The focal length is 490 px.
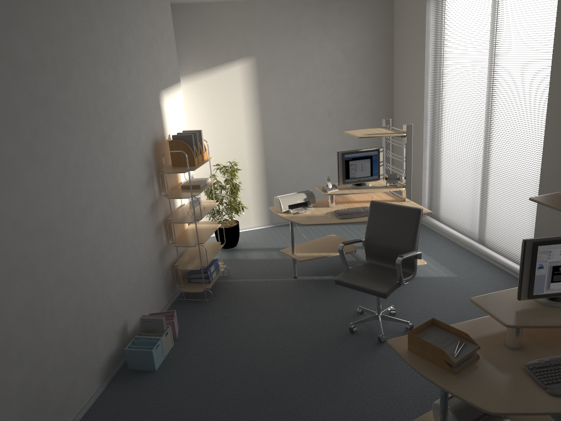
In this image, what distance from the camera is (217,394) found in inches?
142

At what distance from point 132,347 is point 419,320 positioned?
2.50 metres

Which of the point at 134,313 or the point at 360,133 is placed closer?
the point at 134,313

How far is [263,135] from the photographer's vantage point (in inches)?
258

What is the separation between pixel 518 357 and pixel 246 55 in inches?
190

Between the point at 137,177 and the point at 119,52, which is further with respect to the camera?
the point at 137,177

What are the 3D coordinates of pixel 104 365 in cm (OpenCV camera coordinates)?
(-139, 123, 383)

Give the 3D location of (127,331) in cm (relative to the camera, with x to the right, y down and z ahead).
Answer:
(-132, 104, 418)

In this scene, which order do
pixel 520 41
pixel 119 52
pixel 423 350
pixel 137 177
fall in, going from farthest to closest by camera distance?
pixel 520 41
pixel 137 177
pixel 119 52
pixel 423 350

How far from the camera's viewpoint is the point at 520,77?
4.62 m

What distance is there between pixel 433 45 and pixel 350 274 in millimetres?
3435

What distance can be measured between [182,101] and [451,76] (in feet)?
10.2

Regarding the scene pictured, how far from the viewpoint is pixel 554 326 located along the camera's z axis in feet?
8.59

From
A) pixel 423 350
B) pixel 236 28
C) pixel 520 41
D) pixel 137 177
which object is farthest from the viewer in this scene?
pixel 236 28

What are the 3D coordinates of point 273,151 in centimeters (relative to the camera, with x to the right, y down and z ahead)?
(-9, -81, 666)

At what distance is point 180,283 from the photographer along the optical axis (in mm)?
5114

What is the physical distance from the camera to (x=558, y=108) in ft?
13.7

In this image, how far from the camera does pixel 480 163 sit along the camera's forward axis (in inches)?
212

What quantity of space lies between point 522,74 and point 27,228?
14.5ft

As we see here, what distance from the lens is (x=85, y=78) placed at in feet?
11.8

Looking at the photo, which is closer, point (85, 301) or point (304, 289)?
point (85, 301)

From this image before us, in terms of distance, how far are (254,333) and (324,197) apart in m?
3.12

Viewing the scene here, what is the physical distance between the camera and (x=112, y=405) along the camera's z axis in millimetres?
3593
